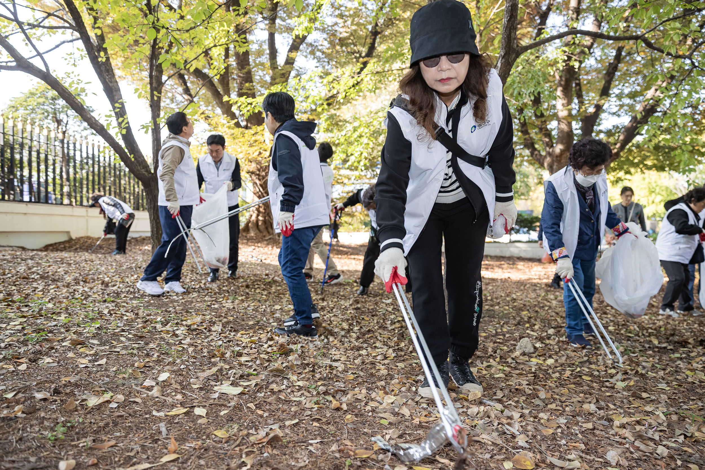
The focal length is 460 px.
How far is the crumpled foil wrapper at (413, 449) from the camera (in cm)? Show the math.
Edge pixels: (371, 440), (443, 425)
Actual size ≈ 32.4 cm
Size in pixels = √((443 - 371)² + (440 - 425)²) = 74 px
Depth = focal length × actual size / size in pixels = 460 × 32.4 / 74 = 201.4 cm
